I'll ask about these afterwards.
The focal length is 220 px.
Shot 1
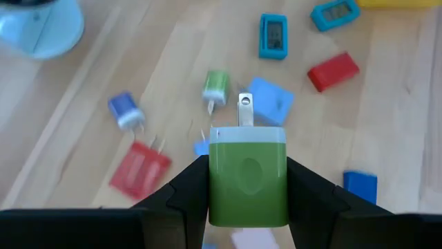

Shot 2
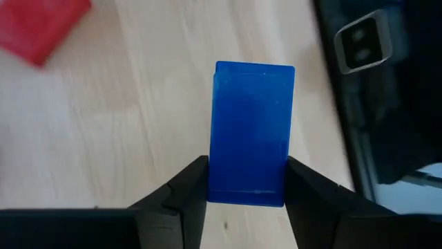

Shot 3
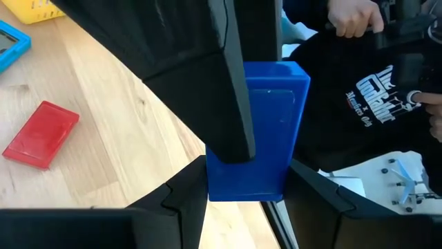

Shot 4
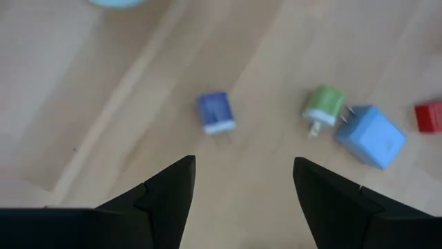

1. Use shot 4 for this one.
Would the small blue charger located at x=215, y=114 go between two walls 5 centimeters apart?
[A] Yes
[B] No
[A]
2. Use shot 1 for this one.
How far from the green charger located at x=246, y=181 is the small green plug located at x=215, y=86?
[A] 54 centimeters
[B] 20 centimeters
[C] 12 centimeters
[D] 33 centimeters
[B]
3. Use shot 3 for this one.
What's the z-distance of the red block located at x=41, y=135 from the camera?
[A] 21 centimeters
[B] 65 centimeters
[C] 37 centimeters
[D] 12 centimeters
[A]
